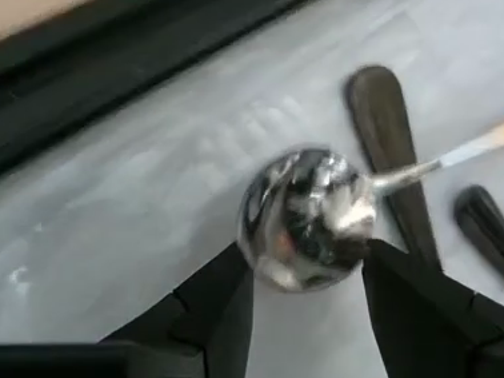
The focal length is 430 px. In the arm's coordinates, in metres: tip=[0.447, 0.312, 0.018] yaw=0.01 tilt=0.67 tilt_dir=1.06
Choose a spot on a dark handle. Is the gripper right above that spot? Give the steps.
Dark handle: pixel (480, 218)
Where the gripper would land: (309, 258)
Error right in the image ≈ 0.067 m
Error up in the image ≈ 0.014 m
Image right, in the arm's axes = (cos(yaw), sin(yaw)) = (cos(0.01), sin(0.01)) = (1.000, 0.010)
Image up, in the arm's axes = (-sin(yaw), cos(yaw)) = (-0.010, 1.000)
Move = error right · image right + error up · image up = 0.067 · (1.000, 0.010) + 0.014 · (-0.010, 1.000) = (0.067, 0.015) m
New position = tip + move = (0.447, 0.312) + (0.067, 0.015) = (0.514, 0.327) m
Length of the move = √(0.067² + 0.015²) = 0.069 m
Lined up (within 0.02 m)? 0.069 ≥ 0.02, so no
